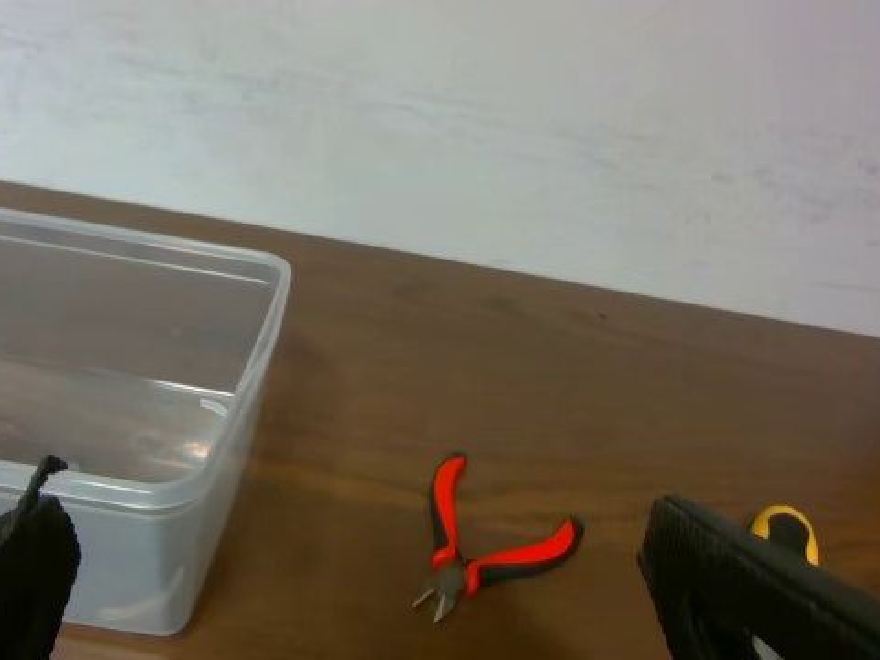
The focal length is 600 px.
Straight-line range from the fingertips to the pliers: 22.1 cm.
